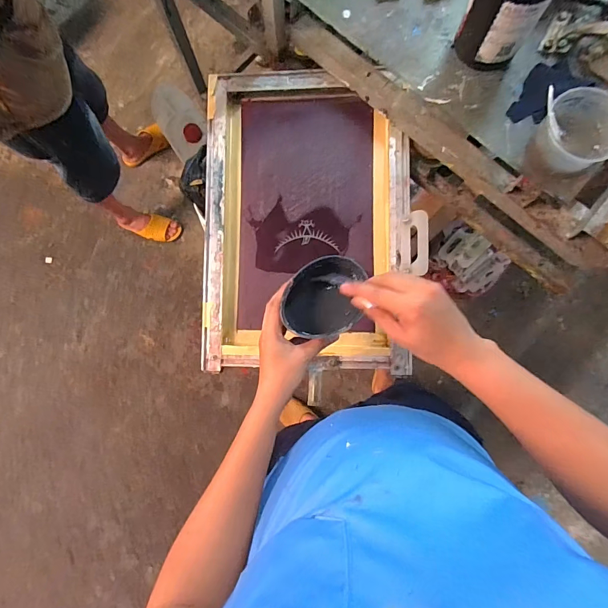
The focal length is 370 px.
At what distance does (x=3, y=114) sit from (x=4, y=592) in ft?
4.78

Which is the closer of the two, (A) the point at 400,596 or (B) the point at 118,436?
(A) the point at 400,596

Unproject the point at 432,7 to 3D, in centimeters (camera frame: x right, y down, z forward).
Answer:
(21.6, -49.9, 62.1)

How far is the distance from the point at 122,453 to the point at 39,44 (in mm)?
1206

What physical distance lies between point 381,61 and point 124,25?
140.9cm

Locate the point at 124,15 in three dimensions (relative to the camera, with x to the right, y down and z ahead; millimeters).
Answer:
(-720, -1153, 1476)

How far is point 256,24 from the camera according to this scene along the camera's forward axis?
0.72 m

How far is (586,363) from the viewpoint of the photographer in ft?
4.30

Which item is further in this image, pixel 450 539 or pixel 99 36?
pixel 99 36

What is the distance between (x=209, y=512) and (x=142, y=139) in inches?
53.88

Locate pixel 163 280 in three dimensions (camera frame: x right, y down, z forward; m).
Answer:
(-0.530, -0.089, 1.390)

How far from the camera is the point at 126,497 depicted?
1.29 m

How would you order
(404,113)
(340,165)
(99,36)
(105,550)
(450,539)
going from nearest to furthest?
(450,539)
(404,113)
(340,165)
(105,550)
(99,36)

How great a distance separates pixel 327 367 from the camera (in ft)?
2.24

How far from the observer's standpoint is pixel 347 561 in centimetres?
24.5

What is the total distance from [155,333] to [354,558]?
127.1 centimetres

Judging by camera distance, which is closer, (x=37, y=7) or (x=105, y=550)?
(x=37, y=7)

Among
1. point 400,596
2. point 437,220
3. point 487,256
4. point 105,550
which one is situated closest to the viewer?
point 400,596

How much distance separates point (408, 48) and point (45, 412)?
60.75 inches

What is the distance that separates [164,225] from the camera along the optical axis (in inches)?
53.88

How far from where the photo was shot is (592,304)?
1312 millimetres

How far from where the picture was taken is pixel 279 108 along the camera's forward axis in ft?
2.47

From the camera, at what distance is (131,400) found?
4.390ft
